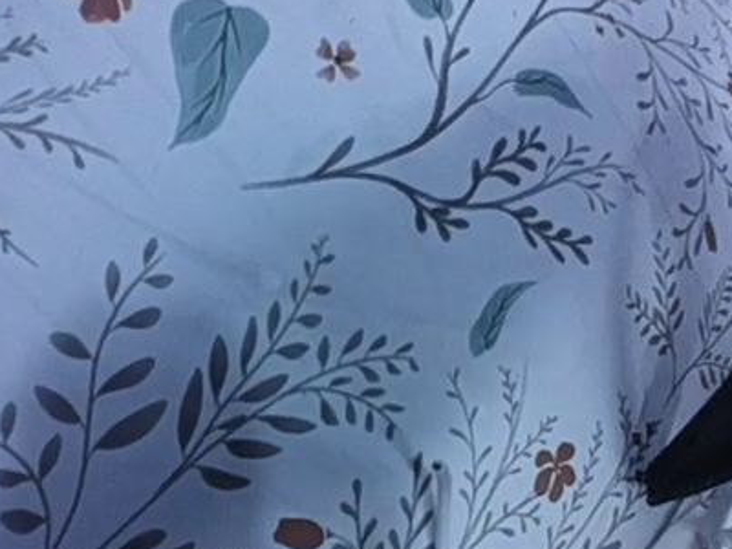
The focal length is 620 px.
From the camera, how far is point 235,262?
10.7cm

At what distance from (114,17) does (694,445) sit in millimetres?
159

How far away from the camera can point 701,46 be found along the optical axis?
0.205 meters

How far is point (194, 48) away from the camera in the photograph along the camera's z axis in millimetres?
110

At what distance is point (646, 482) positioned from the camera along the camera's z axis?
14.5 centimetres

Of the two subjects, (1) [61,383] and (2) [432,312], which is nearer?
(1) [61,383]

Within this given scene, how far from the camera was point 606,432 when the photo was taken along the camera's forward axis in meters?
0.143

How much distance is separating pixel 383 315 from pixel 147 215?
0.048 m

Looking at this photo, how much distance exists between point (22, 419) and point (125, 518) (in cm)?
2.3

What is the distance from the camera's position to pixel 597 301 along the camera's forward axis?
0.487 feet

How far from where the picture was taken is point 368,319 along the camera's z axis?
0.117m

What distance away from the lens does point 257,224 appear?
0.110m

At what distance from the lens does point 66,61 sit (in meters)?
0.098

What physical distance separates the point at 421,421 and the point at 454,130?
2.51 inches

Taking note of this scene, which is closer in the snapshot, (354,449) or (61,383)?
(61,383)

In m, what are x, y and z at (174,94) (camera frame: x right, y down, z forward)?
(-0.035, -0.033, 0.107)

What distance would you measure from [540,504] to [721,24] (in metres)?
0.214

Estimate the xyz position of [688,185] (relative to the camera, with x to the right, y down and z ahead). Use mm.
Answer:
(103, -29, 180)

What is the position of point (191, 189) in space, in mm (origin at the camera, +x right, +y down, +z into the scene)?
(-31, -15, 106)
